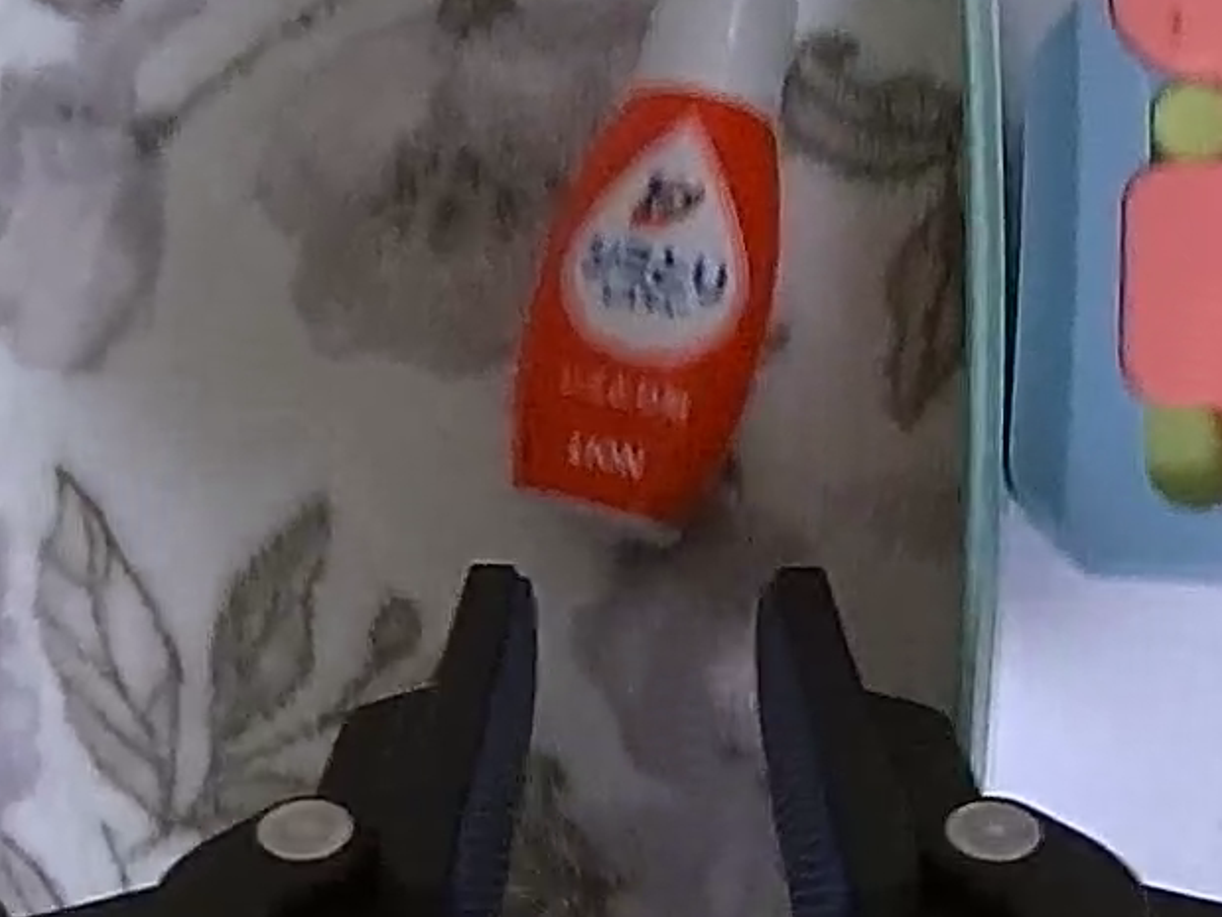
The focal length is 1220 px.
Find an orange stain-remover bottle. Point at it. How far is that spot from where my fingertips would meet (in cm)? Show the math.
Where the fingertips would meet: pixel (643, 617), depth ≈ 12.9 cm
Orange stain-remover bottle: pixel (649, 312), depth ≈ 13.4 cm
Ahead = object depth − fingertip depth = 13.4 − 12.9 = 0.5 cm
Right of the fingertips ≈ 0.1 cm
Down from the fingertips ≈ -3.3 cm
Distance = √(ahead² + right² + down²) = √(0.5² + 0.1² + (-3.3)²) = 3.3 cm
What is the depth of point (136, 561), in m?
0.164
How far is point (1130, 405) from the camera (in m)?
0.115
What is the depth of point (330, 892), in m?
0.073
